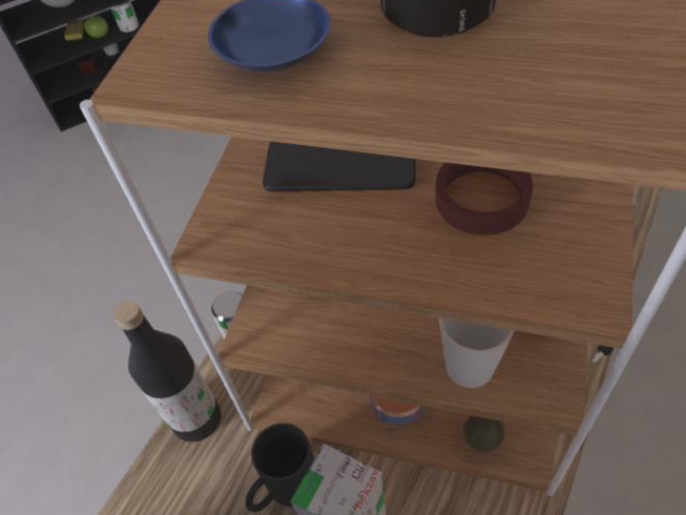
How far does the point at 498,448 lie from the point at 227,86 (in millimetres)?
621

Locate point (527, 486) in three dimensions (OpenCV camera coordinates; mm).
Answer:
(250, 310, 873)

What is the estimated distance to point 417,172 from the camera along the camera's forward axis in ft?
2.256

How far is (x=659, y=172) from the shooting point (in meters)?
0.401

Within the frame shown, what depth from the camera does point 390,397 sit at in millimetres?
760

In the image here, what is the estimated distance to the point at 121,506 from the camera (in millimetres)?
912

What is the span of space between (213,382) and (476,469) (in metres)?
0.418

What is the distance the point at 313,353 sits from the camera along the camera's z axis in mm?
792

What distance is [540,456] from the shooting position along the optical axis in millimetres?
888

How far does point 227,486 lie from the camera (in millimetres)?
916

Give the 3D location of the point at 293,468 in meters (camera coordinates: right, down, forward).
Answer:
(-0.070, 0.299, 0.919)

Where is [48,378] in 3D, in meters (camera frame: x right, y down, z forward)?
(-0.863, 0.357, 1.916)

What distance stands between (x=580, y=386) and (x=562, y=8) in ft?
1.379

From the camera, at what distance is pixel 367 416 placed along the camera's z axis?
3.100 feet

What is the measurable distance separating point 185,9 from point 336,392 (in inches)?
23.59

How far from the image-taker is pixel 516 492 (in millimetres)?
876
